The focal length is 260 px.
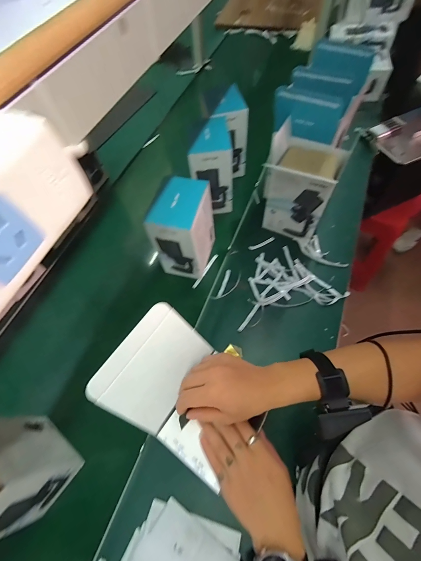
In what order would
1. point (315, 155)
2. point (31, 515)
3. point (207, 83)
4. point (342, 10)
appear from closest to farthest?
point (31, 515)
point (315, 155)
point (342, 10)
point (207, 83)

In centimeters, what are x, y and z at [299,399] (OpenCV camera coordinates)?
(11.3, 15.1, 33.0)

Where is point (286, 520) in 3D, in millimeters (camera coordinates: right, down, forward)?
(89, 283, 306)

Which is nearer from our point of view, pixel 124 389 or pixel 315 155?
pixel 124 389

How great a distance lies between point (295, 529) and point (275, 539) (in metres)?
0.03

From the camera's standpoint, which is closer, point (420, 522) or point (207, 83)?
point (420, 522)

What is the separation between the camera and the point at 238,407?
1.065 feet

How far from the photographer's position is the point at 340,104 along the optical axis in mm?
534

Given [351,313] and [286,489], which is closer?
[286,489]

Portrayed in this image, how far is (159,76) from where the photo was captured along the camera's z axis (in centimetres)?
122.0

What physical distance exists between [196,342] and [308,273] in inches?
18.02

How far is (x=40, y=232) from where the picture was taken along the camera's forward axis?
5.45 inches

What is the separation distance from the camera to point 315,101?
0.55 meters

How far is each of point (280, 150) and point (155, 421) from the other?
655 millimetres

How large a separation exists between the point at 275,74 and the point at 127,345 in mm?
1853

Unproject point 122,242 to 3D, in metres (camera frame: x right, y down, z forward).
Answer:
(-0.354, -0.155, 1.044)

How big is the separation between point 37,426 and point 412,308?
1.76 metres

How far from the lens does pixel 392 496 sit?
0.28 meters

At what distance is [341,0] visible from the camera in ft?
3.47

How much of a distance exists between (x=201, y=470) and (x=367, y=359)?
0.28 m

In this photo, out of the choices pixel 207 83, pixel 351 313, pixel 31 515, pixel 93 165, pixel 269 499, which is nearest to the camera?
pixel 269 499

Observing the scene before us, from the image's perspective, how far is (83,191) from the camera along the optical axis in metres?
0.16

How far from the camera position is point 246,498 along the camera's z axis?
0.31 meters
